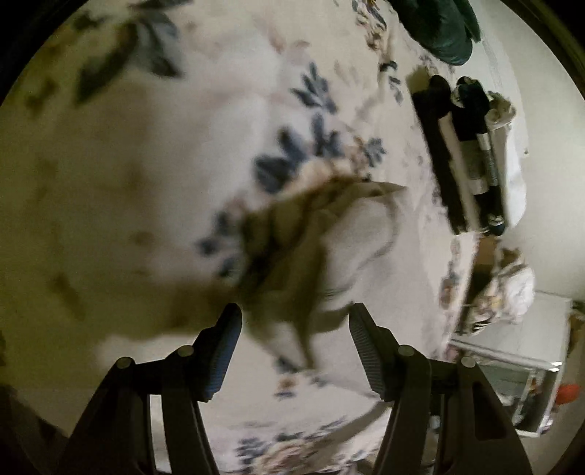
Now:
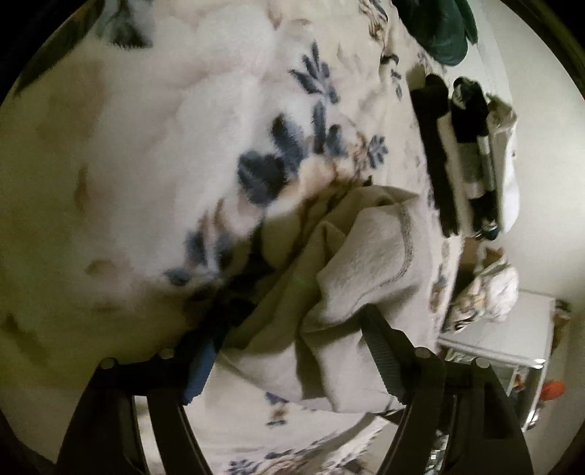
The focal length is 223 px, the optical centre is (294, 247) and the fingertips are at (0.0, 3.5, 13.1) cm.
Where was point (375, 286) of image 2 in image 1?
[363, 260]
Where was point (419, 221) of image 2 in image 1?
[404, 208]
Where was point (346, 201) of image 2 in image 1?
[344, 194]
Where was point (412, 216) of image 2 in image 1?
[398, 204]
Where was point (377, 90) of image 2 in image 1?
[374, 97]
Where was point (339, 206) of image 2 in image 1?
[339, 198]
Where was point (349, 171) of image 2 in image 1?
[347, 170]
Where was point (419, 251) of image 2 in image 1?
[403, 235]
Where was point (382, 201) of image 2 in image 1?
[373, 193]
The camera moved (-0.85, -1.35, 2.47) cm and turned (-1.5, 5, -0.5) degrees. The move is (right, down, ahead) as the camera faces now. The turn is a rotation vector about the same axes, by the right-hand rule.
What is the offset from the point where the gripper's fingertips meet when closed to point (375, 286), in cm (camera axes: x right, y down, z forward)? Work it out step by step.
In image 1: (363, 260)
Lens distortion: small
Corrected for the turn = (363, 260) rotated by (1.5, -5, 0.5) degrees = (342, 254)
Shift in x = 342 - 375 = -33 px
Pixels from centre = 342 - 294 = 48 px
Depth = (focal length × move right - pixels from centre × move ahead) / shift = (223 × (-0.85) - 48 × 2.47) / (-33) = (-189.55 - 118.56) / (-33) = -308.11 / (-33) = 9.3 cm
Right of the camera ≈ 3.6 cm
Down from the camera ≈ 1.8 cm
Offset = (right, down, depth) - fingertips = (3.6, 1.8, 9.3) - (0.0, 3.5, 13.1) = (3.6, -1.7, -3.8) cm
Between the fingers? no
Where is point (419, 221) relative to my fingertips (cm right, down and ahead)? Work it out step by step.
In image 1: (404, 208)
Lens distortion: large, but it has little effect on this depth
Corrected for the turn = (404, 208) rotated by (1.5, -5, 0.5) degrees = (382, 204)
Shift in x = 382 - 419 = -37 px
Pixels from centre = 382 - 294 = 88 px
Depth = (focal length × move right - pixels from centre × move ahead) / shift = (223 × (-0.85) - 88 × 2.47) / (-37) = (-189.55 - 217.36) / (-37) = -406.91 / (-37) = 11.0 cm
Right of the camera ≈ 6.9 cm
Down from the camera ≈ -1.4 cm
Offset = (right, down, depth) - fingertips = (6.9, -1.4, 11.0) - (0.0, 3.5, 13.1) = (6.9, -4.9, -2.1) cm
Between the fingers? no
